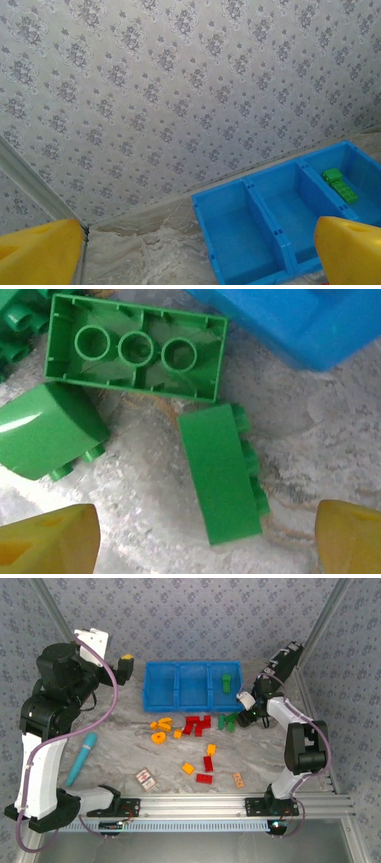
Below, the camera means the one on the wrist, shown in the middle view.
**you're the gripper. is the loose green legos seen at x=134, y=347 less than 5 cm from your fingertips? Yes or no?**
No

